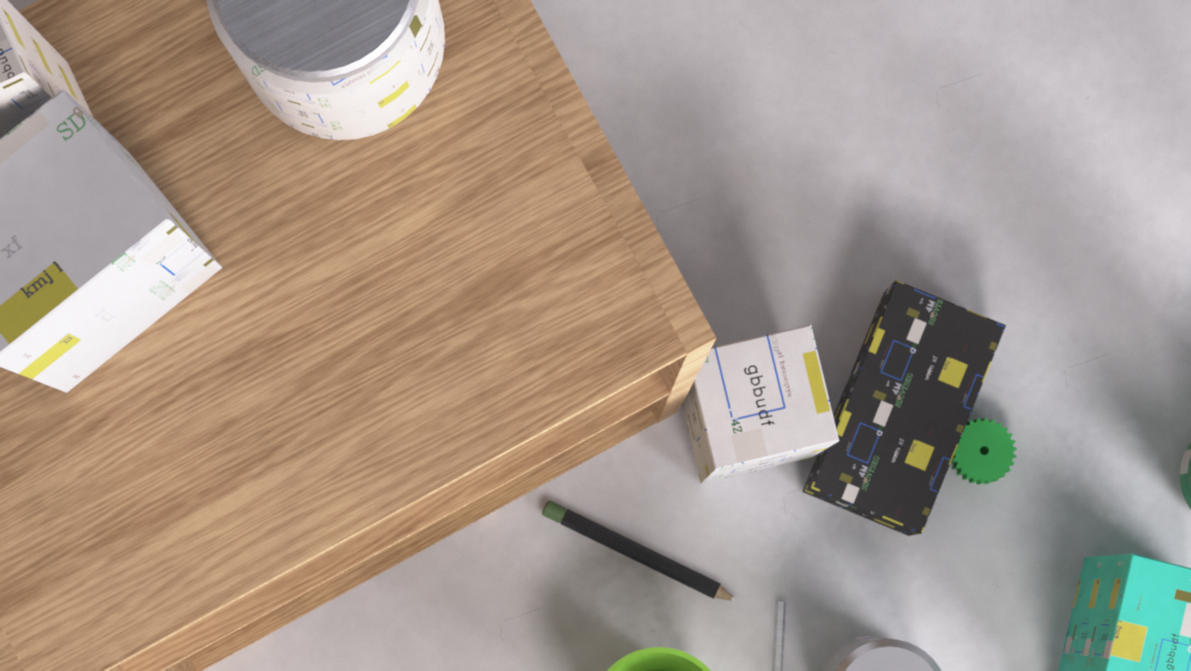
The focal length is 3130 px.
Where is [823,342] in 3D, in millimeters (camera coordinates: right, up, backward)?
(135, -4, -1851)

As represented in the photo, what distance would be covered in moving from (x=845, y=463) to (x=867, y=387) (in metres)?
0.045

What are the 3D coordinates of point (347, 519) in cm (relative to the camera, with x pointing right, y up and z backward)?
(-10.3, -7.7, -130.5)

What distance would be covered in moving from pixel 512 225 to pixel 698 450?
0.475 metres

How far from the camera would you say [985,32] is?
1.867 m

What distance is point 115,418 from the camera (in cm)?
130.8

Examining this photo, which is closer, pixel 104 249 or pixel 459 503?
pixel 104 249

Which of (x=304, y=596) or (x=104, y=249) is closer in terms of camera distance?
(x=104, y=249)

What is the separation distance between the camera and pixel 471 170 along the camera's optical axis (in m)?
1.317

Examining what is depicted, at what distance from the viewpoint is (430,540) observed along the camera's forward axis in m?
1.827

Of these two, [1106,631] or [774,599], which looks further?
[774,599]

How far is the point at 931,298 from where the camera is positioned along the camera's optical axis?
5.829 feet

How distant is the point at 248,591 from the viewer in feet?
4.272

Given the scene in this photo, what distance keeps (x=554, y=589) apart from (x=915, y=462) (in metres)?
0.230

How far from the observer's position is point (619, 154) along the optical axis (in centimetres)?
186.0

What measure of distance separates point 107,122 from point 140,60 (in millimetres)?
29

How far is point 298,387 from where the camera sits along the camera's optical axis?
1.309 m
